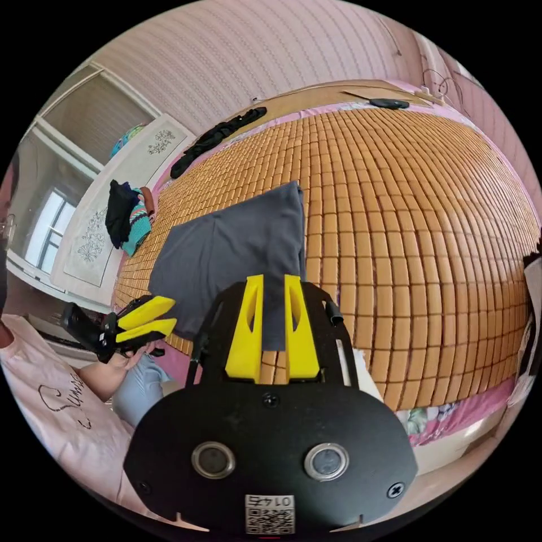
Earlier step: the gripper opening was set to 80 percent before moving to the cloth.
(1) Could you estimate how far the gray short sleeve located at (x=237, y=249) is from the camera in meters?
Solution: Depth: 0.288 m.
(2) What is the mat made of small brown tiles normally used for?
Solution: It is normally laid on a bed to give a cool surface to sleep or lie on.
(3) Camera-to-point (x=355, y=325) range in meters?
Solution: 0.167 m, roughly.
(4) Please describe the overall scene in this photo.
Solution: A black gripper with yellow fingers is held over a bed covered by a brown tiled mat, with a folded dark grey cloth lying on it. More clothing lies along the far edges of the bed, and a person in a light pink top is at the left with another yellow-fingered gripper. Pale patterned walls and a window are in the background.
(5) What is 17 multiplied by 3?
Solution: 17 multiplied by 3 is 51.
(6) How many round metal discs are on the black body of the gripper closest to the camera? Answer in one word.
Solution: Two
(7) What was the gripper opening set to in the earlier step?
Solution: The gripper opening was set to 80 percent.
